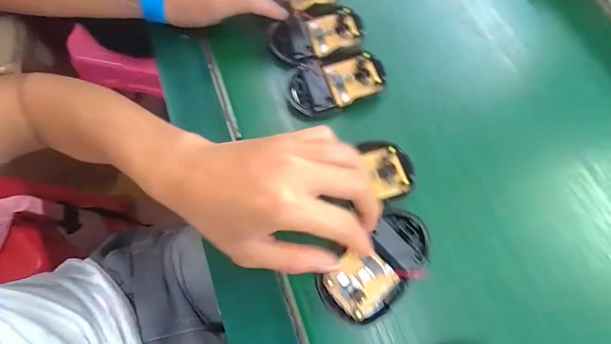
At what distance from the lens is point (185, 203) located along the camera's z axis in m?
0.19

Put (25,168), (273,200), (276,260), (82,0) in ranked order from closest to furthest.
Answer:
(273,200) → (276,260) → (82,0) → (25,168)

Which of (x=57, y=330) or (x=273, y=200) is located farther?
(x=57, y=330)

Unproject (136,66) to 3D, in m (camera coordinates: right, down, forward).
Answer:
(-0.370, -0.231, 0.673)

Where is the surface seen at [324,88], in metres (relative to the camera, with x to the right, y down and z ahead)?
(0.018, -0.079, 0.293)

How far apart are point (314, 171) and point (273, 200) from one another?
0.03 meters

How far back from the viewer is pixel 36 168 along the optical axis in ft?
3.33

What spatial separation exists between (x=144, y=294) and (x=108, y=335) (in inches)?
2.11

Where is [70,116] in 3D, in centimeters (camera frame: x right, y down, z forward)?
(-19.3, -4.5, 25.2)

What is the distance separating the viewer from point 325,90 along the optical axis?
0.960 feet

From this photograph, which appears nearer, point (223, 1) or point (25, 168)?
point (223, 1)

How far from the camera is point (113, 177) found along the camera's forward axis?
1.13 meters

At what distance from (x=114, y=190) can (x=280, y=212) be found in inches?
45.88

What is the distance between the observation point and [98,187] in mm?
1099

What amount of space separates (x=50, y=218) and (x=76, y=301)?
33.8 cm

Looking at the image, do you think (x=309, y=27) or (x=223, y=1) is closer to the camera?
(x=223, y=1)

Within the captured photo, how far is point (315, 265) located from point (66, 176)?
1194mm

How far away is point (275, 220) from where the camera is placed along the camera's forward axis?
0.560 ft

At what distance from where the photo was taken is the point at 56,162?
40.77 inches

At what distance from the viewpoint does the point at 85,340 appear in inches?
12.70

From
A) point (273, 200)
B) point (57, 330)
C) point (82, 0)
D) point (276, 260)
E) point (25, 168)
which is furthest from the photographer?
point (25, 168)

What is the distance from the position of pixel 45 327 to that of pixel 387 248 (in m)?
0.34

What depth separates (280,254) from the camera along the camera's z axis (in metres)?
0.19
